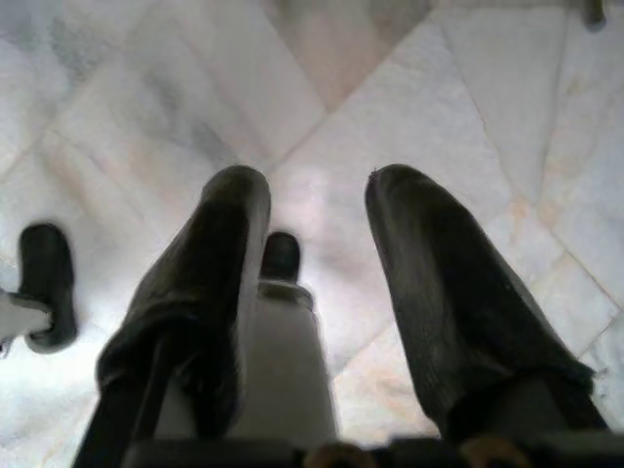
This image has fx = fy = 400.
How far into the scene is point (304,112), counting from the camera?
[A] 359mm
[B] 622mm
[B] 622mm
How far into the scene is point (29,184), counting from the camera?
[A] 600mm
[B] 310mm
[A] 600mm
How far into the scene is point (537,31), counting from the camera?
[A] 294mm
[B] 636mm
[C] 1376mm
[B] 636mm
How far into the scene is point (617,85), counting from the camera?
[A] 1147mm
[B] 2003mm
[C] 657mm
[C] 657mm
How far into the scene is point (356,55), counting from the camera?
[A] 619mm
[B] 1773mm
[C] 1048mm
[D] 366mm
[A] 619mm
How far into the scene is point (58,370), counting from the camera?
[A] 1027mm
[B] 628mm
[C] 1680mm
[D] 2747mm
[B] 628mm
